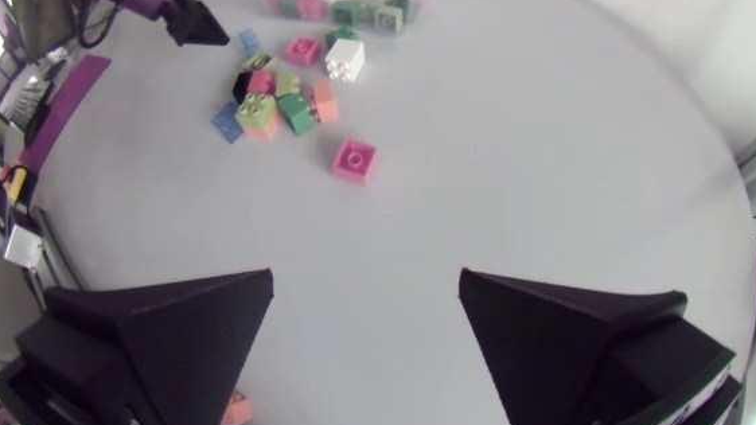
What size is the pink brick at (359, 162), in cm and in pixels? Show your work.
Real size ≈ 3.4 cm
Edges: (337, 156), (372, 166)
Size in the image = √((372 - 337)² + (166 - 156)²) = 36 px
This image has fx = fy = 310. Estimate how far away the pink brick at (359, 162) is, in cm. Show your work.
Distance = focal length × real size / size in the image = 310 × 3.4 / 36 = 29.3 cm
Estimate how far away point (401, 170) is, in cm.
28.7
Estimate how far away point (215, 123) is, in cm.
28.8
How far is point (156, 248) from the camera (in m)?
0.270
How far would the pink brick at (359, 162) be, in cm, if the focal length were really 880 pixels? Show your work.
Distance = focal length × real size / size in the image = 880 × 3.4 / 36 = 83.1 cm
